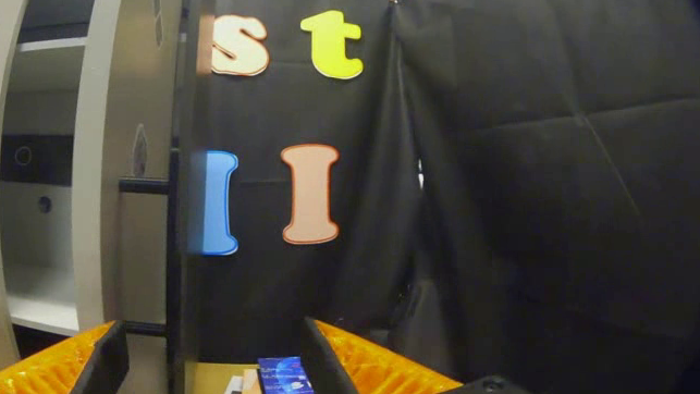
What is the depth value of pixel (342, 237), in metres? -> 1.027 metres.
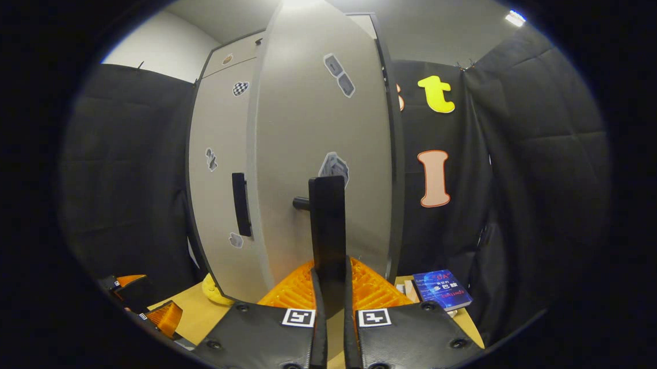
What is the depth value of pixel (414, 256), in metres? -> 0.855 metres.
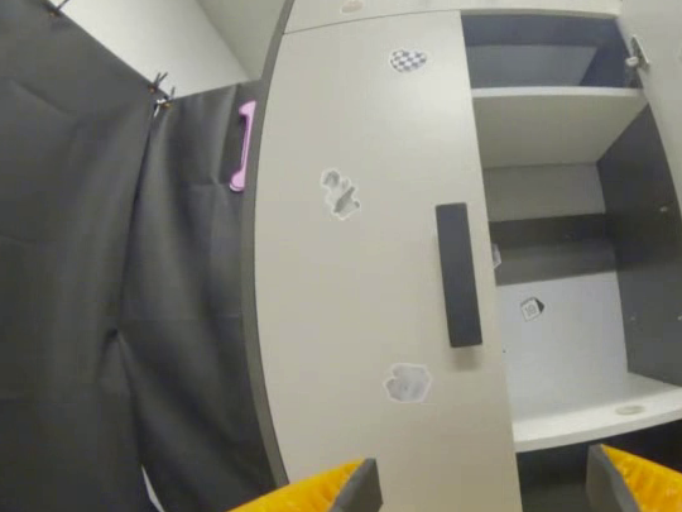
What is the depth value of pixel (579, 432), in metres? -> 0.359 metres.
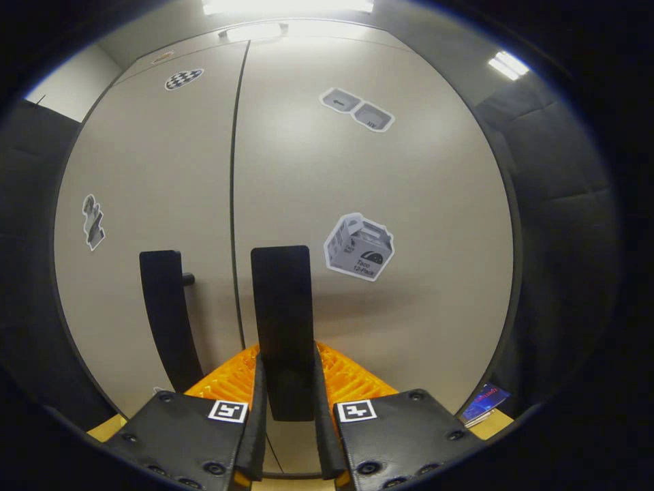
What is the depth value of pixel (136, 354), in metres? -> 0.122 metres.
